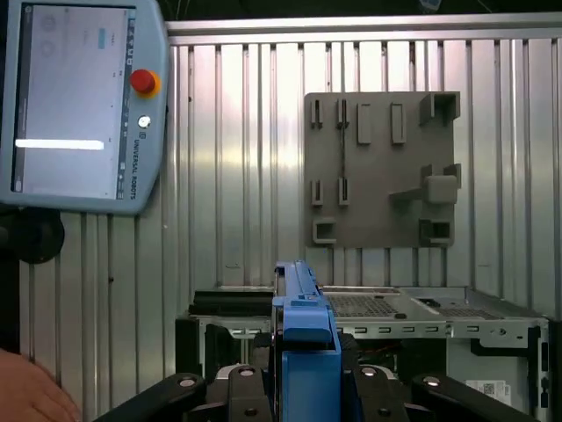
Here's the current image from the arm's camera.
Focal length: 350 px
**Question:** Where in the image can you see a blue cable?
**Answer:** I can't find the blue cable in this picture.

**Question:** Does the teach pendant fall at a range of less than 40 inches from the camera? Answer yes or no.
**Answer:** yes

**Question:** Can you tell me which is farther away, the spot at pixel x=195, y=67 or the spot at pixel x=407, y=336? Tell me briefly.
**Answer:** The spot at pixel x=195, y=67 is more distant.

